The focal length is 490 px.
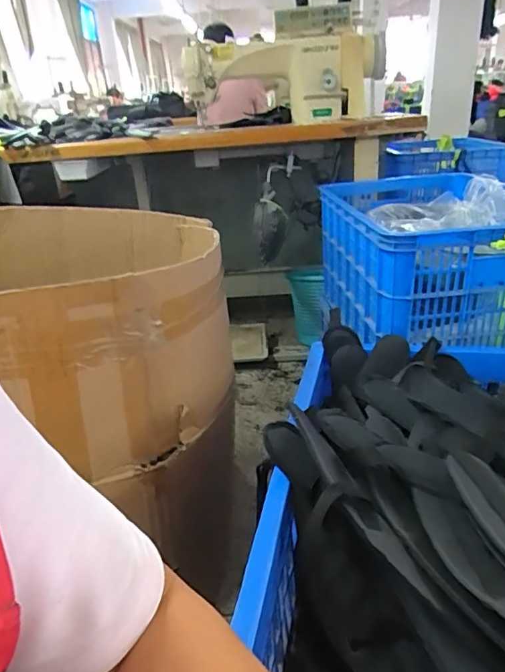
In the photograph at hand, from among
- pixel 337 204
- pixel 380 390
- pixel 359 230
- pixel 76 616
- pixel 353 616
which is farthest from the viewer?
pixel 337 204

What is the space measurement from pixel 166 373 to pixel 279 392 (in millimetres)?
874

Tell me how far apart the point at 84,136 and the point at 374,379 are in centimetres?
109.2

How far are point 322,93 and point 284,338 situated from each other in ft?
2.758

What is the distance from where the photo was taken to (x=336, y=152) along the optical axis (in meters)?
1.425

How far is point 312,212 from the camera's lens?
176.6 cm

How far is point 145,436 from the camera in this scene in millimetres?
684

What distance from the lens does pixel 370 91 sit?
4.970 feet

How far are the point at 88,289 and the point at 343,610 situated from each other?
465mm

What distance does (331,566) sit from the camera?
21.73 inches

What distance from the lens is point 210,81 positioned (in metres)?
1.402

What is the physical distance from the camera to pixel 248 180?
1.725 metres

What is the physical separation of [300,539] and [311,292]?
1.103 metres

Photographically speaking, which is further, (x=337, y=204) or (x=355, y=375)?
(x=337, y=204)

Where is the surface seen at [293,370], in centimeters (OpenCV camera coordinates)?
(13.4, 11.3, 162.5)

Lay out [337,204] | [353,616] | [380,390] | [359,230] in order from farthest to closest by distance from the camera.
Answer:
[337,204]
[359,230]
[380,390]
[353,616]

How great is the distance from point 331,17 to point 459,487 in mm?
1406

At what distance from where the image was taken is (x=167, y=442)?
712 millimetres

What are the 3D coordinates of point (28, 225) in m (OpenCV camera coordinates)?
(-0.464, -0.229, 1.023)

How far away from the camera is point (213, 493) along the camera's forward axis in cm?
77.8

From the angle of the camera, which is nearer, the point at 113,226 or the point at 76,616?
the point at 76,616

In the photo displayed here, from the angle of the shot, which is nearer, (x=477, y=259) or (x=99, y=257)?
(x=477, y=259)

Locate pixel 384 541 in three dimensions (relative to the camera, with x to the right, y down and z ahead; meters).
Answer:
(0.139, 0.216, 0.513)
